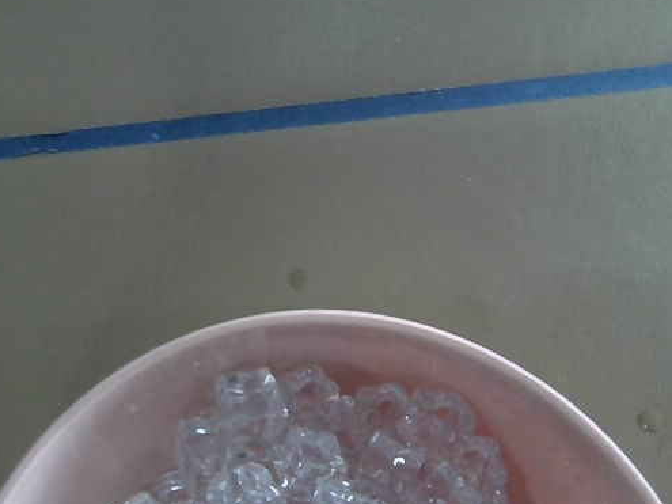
Which is more close to camera, the spot at [216, 332] or the spot at [475, 260]?
the spot at [216, 332]
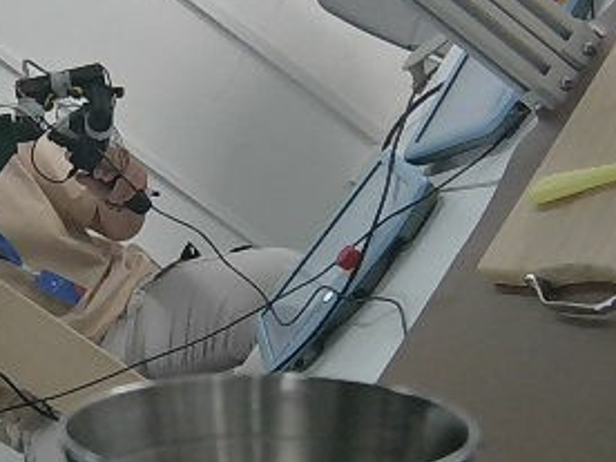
Which is more close to camera, the spot at [407, 112] or the spot at [34, 246]?
the spot at [407, 112]
